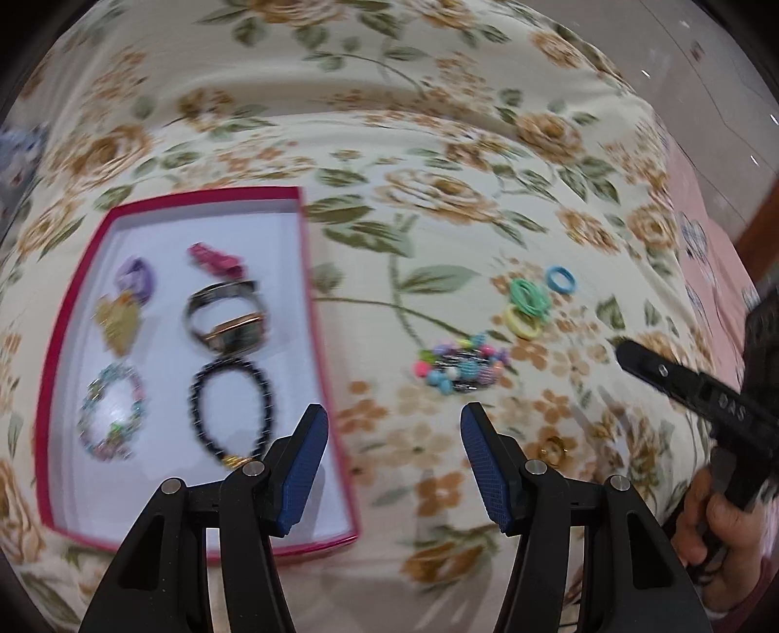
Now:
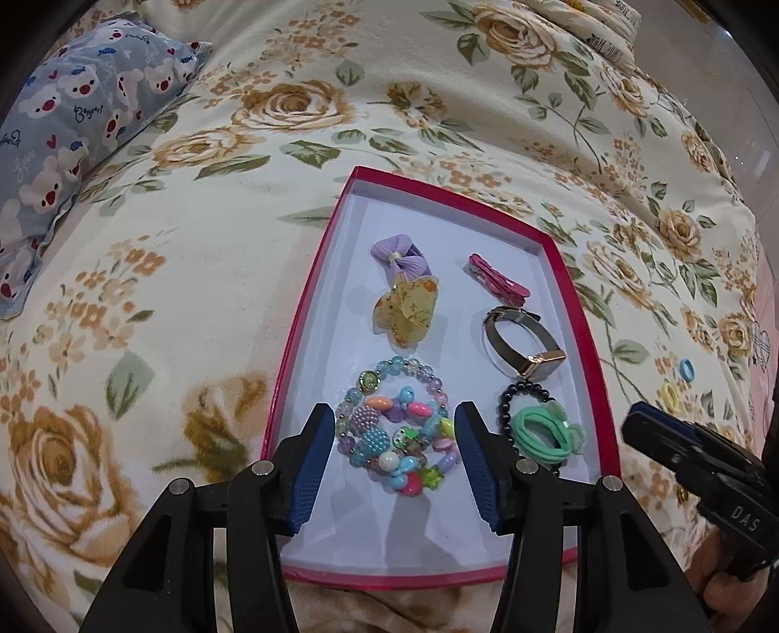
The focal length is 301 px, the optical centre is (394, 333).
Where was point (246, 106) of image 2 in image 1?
[74, 172]
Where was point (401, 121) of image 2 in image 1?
[191, 131]
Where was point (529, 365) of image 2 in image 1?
[210, 342]
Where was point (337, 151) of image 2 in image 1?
[131, 188]
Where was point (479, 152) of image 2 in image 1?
[271, 128]
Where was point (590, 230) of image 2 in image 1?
[401, 159]
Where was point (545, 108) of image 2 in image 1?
[340, 56]
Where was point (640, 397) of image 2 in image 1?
[452, 332]
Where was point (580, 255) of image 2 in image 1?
[371, 190]
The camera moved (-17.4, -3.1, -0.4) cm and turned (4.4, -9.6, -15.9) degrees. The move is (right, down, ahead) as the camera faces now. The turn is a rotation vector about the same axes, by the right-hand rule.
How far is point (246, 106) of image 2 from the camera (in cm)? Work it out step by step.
In image 1: (74, 172)
Lens distortion: too large to triangulate
Depth by eye ≈ 32.1 cm
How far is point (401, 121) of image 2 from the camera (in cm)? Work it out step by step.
In image 1: (191, 131)
Lens distortion: too large to triangulate
Depth by eye ≈ 37.9 cm
